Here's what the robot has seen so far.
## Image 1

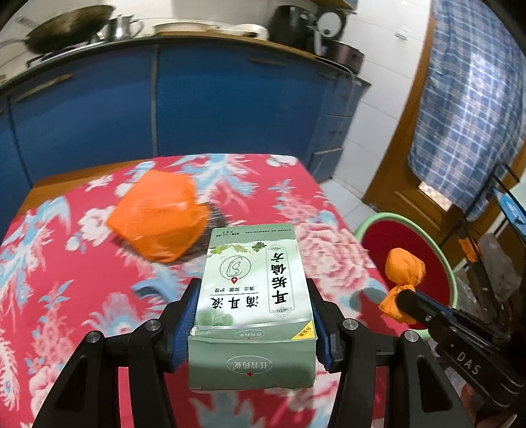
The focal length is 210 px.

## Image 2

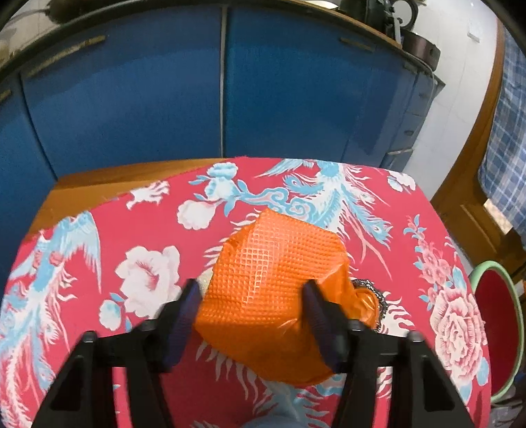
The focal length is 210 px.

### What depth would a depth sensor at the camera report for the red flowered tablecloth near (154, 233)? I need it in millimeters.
Estimated at 175 millimetres.

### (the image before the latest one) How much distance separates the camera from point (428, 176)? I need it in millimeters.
The camera is 999 millimetres from point (428, 176).

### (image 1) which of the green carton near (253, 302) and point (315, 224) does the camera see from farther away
My answer is point (315, 224).

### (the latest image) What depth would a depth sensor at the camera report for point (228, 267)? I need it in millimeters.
Roughly 104 millimetres from the viewpoint.

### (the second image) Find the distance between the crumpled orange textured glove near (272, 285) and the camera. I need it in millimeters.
101 millimetres or so.

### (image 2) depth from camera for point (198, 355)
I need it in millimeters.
Around 114 millimetres.

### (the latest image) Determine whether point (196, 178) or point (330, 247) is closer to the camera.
Point (330, 247) sits closer.

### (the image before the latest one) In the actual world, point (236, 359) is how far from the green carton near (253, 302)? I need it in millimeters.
About 29 millimetres.

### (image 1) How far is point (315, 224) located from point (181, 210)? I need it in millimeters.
About 180 millimetres, straight-line.

